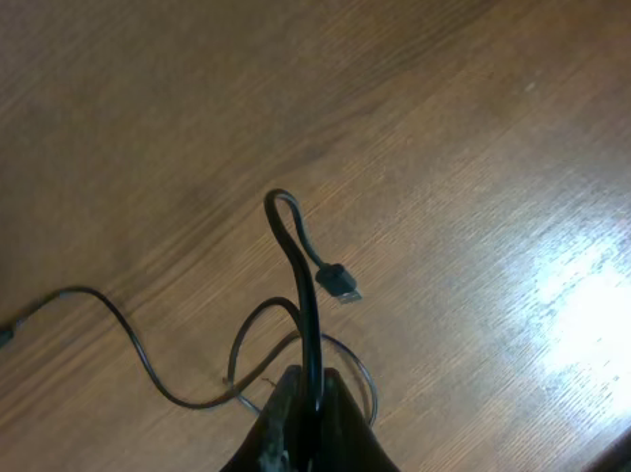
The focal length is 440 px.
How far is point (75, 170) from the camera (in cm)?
32.4
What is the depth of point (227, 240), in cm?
32.5
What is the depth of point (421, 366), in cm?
32.7
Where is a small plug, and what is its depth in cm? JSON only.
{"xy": [334, 277], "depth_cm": 32.4}
